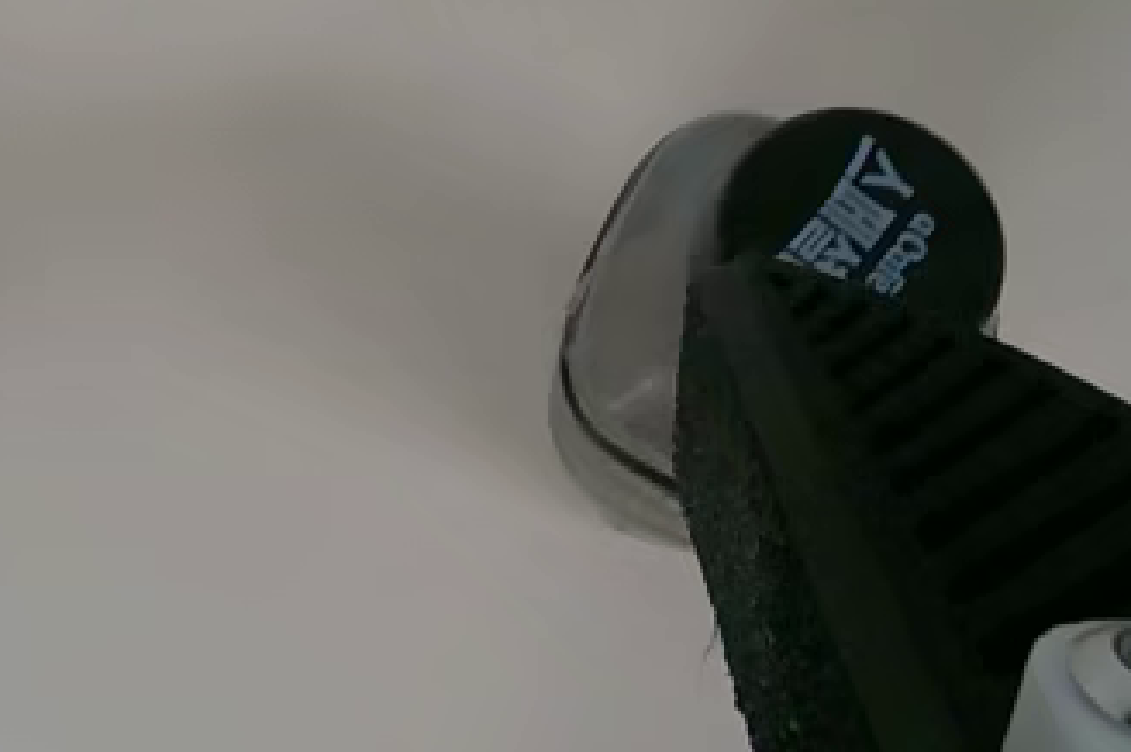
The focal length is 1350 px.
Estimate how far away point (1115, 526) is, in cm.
8.3
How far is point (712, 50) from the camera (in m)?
0.363
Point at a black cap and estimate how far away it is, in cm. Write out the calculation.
Position in the image: (863, 198)
Opposite edges: (740, 168), (1003, 240)
Size in pixels = √((1003 − 740)² + (240 − 168)²) = 273 px
Physical size ≈ 3.4 cm
Distance = focal length × physical size ÷ size in pixels = 1350 × 3.4 ÷ 273 = 16.8 cm
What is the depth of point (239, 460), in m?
0.338
